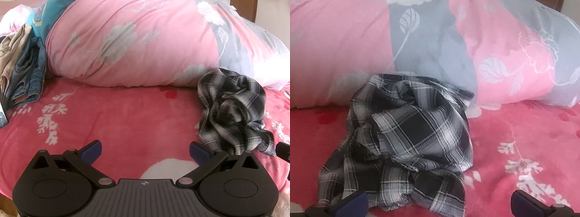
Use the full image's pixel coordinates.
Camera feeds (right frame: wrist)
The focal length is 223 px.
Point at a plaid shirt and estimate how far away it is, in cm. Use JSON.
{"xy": [398, 150], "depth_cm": 24.1}
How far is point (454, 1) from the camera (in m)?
0.417
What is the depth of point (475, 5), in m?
0.444
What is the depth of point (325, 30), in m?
0.300
